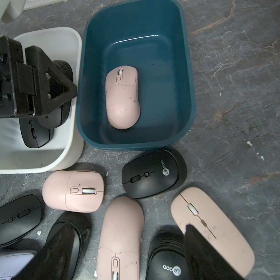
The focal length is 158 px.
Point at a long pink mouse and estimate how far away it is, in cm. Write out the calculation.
Location: (121, 220)
Edges: (100, 238), (140, 241)
Size in pixels = √((140 − 100)² + (241 − 238)²) = 40 px
Actual size ≈ 5.5 cm
Depth = focal length × actual size / size in pixels = 158 × 5.5 / 40 = 21.7 cm
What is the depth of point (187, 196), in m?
0.219
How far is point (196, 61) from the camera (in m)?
0.292
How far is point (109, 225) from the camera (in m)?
0.217
